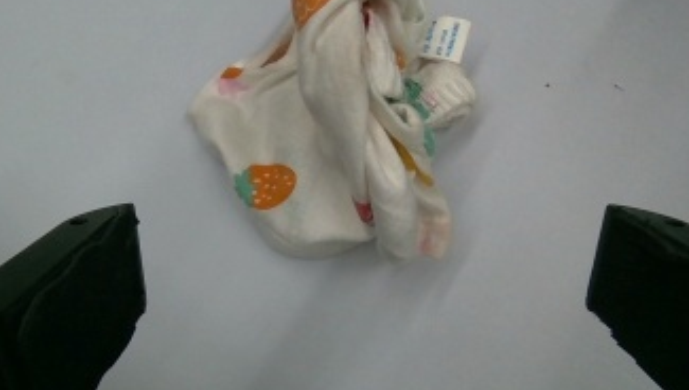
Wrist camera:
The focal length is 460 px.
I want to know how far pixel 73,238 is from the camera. 7.3 centimeters
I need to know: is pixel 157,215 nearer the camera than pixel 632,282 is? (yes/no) No
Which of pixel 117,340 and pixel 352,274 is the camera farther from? Pixel 352,274
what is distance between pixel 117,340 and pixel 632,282 9.2 centimeters
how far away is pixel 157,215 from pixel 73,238 14.3 centimeters
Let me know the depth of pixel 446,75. 20.4 centimeters
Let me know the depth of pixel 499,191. 21.6 centimeters
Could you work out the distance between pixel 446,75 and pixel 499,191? 5.9 centimeters
